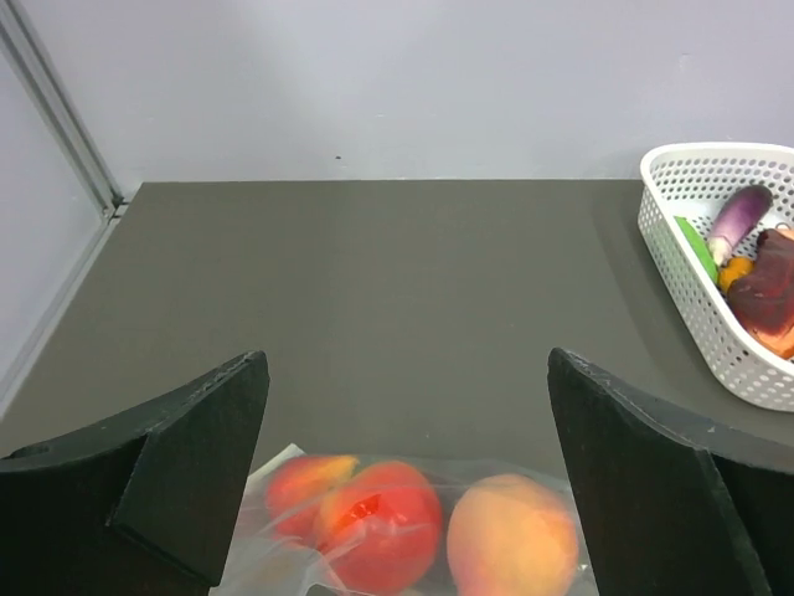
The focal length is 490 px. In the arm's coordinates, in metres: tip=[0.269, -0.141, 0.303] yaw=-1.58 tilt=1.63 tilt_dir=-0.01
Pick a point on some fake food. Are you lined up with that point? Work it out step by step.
Fake food: at (379, 523)
Going straight down, the gripper lands at: (401, 554)
Offset right in the picture ~ -0.014 m
Offset up in the picture ~ 0.015 m
Picture right, in the arm's axes = (cos(yaw), sin(yaw)) = (cos(-1.58), sin(-1.58)) = (-0.009, -1.000)
Picture up, in the arm's axes = (-sin(yaw), cos(yaw)) = (1.000, -0.009)
Move = offset right * picture right + offset up * picture up = -0.014 * (-0.009, -1.000) + 0.015 * (1.000, -0.009) = (0.015, 0.014) m
Goal = tip + move = (0.269, -0.141) + (0.015, 0.014) = (0.284, -0.127) m
Length of the move = sqrt(0.015**2 + 0.014**2) = 0.021 m
Lined up (within 0.02 m)? 0.021 >= 0.02, so no
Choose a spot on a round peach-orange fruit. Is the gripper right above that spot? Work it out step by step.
Round peach-orange fruit: at (511, 540)
Going straight down, the gripper lands at: (401, 554)
Offset right in the picture ~ 0.060 m
Offset up in the picture ~ -0.002 m
Picture right, in the arm's axes = (cos(yaw), sin(yaw)) = (cos(-1.58), sin(-1.58)) = (-0.009, -1.000)
Picture up, in the arm's axes = (-sin(yaw), cos(yaw)) = (1.000, -0.009)
Move = offset right * picture right + offset up * picture up = 0.060 * (-0.009, -1.000) + (-0.002) * (1.000, -0.009) = (-0.003, -0.060) m
Goal = tip + move = (0.269, -0.141) + (-0.003, -0.060) = (0.266, -0.201) m
Length of the move = sqrt((-0.003)**2 + (-0.060)**2) = 0.060 m
Lined up (within 0.02 m)? 0.060 >= 0.02, so no
